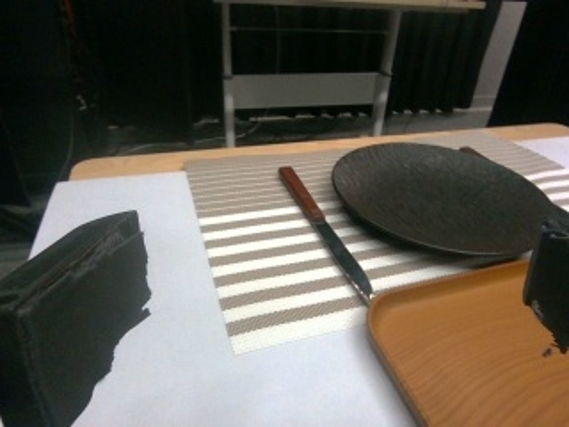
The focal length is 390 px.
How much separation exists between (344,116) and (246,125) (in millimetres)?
625

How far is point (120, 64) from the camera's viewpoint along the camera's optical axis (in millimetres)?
1638

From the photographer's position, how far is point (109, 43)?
159.9 centimetres

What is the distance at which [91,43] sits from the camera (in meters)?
1.62

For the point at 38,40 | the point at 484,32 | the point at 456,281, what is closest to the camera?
the point at 456,281

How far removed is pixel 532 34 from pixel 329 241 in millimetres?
1457

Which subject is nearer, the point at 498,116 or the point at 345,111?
the point at 498,116

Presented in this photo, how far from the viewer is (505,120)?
1480 millimetres

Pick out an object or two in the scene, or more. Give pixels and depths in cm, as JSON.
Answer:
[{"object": "knife", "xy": [326, 230], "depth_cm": 32.9}, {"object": "placemat", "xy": [278, 267], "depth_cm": 29.6}, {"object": "plate", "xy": [447, 196], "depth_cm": 38.0}, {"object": "tray", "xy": [456, 354], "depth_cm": 23.0}]

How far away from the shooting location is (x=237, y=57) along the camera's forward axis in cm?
184.5

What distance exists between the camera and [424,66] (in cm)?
224.4

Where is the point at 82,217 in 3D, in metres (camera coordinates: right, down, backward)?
(-0.176, 0.004, -0.343)

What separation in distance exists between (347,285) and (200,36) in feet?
5.99

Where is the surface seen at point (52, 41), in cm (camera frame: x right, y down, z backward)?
(-69.3, -51.4, -117.4)

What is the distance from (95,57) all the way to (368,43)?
1.27 m

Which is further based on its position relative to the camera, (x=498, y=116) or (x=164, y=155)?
(x=498, y=116)

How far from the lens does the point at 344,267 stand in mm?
292

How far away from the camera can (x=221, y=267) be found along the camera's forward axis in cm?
29.4
